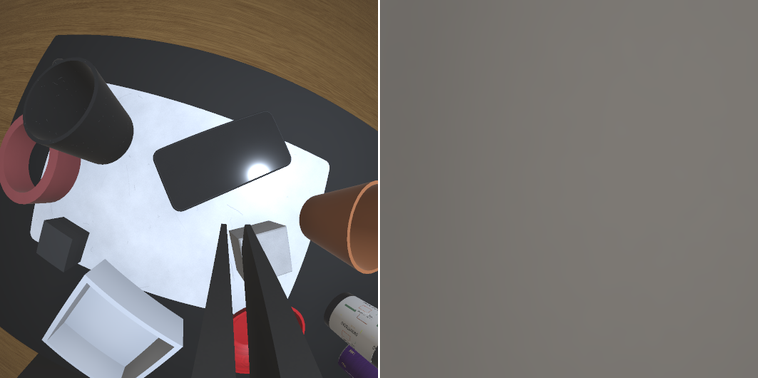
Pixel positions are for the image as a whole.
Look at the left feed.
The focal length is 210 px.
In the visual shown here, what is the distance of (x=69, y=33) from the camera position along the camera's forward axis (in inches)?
47.13

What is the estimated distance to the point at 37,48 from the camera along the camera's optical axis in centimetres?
119.5

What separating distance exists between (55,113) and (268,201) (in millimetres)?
238

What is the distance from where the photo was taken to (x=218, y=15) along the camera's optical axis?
3.939ft

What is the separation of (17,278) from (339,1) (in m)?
3.152

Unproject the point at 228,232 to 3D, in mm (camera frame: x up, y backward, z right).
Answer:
(-47, -219, 42)

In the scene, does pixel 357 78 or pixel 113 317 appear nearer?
pixel 113 317

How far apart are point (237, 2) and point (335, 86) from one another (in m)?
1.048

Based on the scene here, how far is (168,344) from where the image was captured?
0.582 feet

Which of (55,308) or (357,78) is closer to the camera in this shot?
(55,308)

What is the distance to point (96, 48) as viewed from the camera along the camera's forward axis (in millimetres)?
228

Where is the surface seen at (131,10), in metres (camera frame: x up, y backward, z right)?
(1.413, -1.202, -0.507)

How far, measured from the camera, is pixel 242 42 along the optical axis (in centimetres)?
119.2

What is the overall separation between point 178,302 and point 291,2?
2292 millimetres

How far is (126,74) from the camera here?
22.7cm

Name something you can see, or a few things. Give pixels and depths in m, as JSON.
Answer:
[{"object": "cup", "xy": [366, 224], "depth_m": 0.163}, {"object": "phone", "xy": [221, 160], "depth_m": 0.213}, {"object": "mug", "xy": [66, 107], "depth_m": 0.173}, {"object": "bin", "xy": [112, 332], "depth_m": 0.212}, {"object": "cube", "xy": [270, 244], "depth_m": 0.172}]

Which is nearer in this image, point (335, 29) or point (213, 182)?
point (213, 182)

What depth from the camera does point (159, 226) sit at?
0.718 ft
